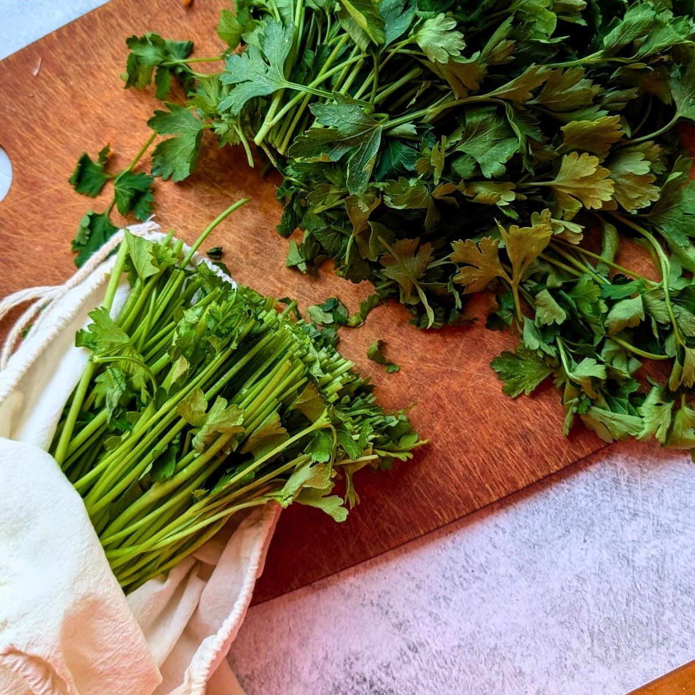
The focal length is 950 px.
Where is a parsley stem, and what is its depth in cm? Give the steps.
Pixel: (90, 364)
Endpoints: (59, 464), (125, 243)
Apparent span = √((125 − 59)² + (464 − 243)²) = 231 px
Real span ≈ 10.2 cm
Depth = focal length × real span ÷ apparent span = 950 × 10.2 ÷ 231 = 41.9 cm
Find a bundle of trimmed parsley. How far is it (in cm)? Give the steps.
Pixel: (207, 410)
Endpoints: (65, 410), (404, 416)
Apparent span = √((404 − 65)² + (416 − 410)²) = 339 px
Real span ≈ 14.7 cm
Depth = focal length × real span ÷ apparent span = 950 × 14.7 ÷ 339 = 41.2 cm
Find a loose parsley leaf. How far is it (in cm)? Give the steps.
Pixel: (178, 146)
Endpoints: (174, 180), (178, 104)
Apparent span = √((178 − 174)² + (180 − 104)²) = 76 px
Real span ≈ 3.9 cm
Depth = focal length × real span ÷ apparent span = 950 × 3.9 ÷ 76 = 48.8 cm
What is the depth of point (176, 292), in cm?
44.1
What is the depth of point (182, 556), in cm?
42.3
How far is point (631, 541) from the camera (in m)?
0.485
